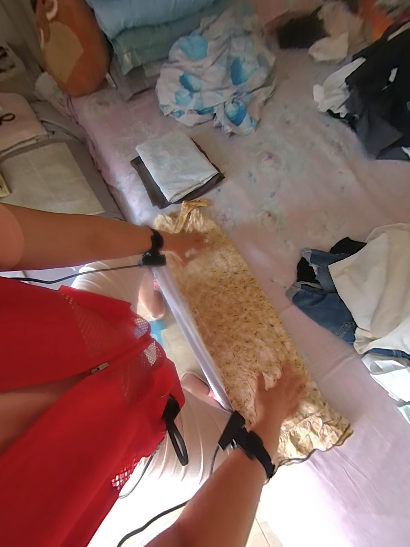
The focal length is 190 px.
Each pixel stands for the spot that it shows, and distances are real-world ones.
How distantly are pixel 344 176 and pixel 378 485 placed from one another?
94.9cm

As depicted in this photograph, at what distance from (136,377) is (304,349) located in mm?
449

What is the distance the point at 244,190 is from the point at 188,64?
0.663 meters

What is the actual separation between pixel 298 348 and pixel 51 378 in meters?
0.545

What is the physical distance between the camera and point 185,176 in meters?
0.696

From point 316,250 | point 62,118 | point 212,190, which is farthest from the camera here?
point 62,118

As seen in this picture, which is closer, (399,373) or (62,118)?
(399,373)

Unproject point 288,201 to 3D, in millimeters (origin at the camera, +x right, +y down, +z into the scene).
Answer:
(320, -276, 714)

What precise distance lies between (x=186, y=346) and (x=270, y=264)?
2.089 ft

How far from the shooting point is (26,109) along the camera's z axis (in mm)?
943

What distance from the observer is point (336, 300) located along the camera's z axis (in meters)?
0.537

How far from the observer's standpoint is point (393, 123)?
0.785 metres

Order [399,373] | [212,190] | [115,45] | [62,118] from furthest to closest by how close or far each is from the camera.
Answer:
[62,118] → [115,45] → [212,190] → [399,373]

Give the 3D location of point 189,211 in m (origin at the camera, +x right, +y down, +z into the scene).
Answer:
(-0.054, -0.221, 0.667)

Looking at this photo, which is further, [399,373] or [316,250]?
[316,250]

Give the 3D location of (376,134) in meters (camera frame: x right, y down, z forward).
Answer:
(0.735, -0.599, 0.801)

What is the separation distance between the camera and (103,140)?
90.3 centimetres

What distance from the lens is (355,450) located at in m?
0.452

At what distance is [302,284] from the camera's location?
0.569 m

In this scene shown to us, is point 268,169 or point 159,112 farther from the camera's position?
point 159,112

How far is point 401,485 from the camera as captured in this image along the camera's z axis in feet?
1.391

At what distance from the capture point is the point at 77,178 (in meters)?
0.822

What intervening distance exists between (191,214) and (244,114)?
57.9 cm
